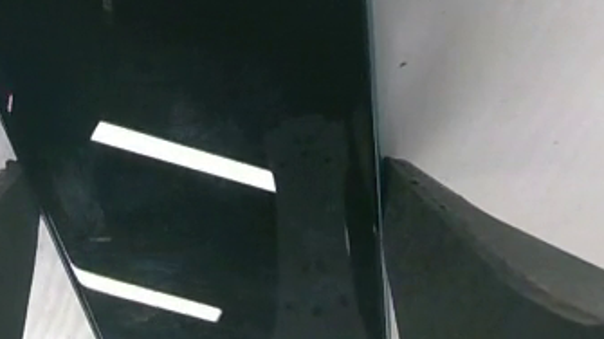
How far away is the phone at pixel (197,191) from the hand's fingertips? Measure in cm.
0.6

